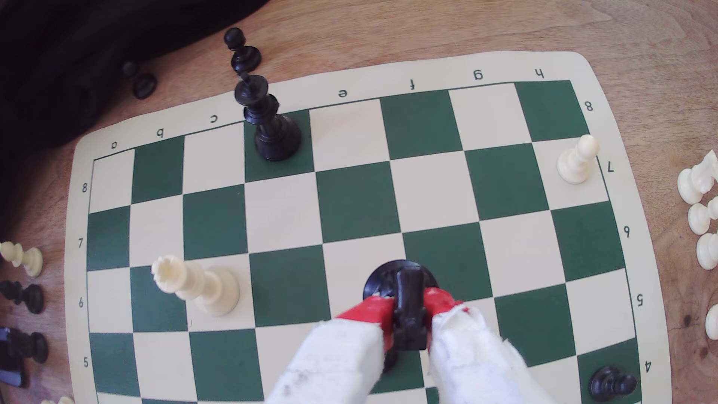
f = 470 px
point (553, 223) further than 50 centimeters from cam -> No.
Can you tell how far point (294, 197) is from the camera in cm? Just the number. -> 22.1
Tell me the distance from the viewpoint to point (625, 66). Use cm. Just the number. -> 23.7
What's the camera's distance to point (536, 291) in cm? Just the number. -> 20.0
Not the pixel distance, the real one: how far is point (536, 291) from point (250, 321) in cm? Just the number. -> 13.3
